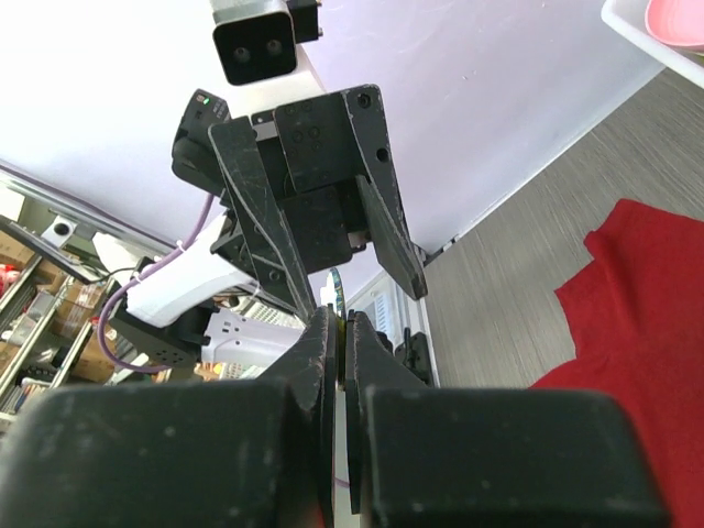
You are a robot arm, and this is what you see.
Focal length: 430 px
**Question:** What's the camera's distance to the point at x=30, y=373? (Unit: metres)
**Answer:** about 3.193 metres

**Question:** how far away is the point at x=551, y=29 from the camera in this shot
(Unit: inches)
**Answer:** about 23.5 inches

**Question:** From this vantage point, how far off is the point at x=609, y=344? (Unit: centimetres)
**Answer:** about 45.7 centimetres

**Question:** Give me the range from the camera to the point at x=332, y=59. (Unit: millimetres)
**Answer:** about 628 millimetres

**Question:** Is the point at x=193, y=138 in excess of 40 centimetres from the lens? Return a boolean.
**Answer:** false

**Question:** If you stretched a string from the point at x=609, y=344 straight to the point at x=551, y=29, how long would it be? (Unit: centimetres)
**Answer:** about 43.8 centimetres

